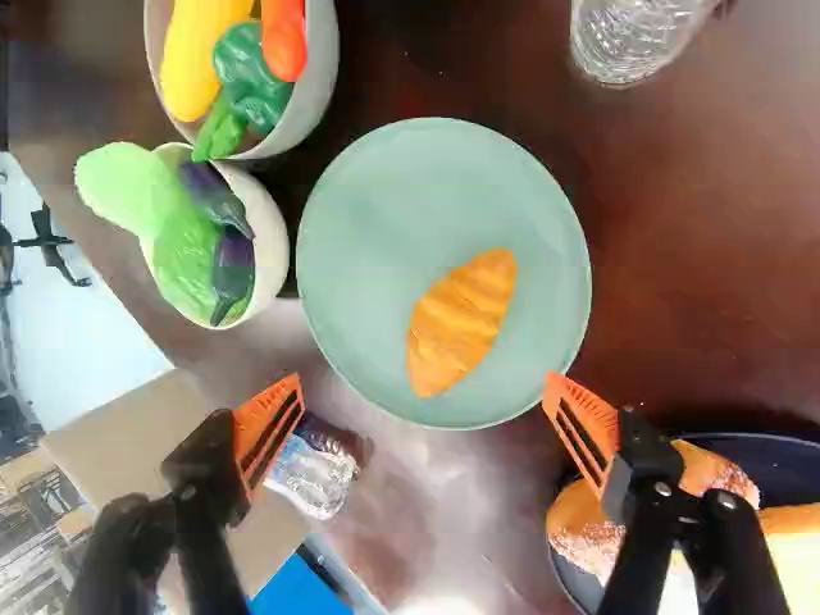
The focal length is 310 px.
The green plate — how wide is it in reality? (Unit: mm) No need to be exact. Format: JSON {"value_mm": 252}
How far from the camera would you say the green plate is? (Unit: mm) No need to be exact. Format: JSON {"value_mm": 252}
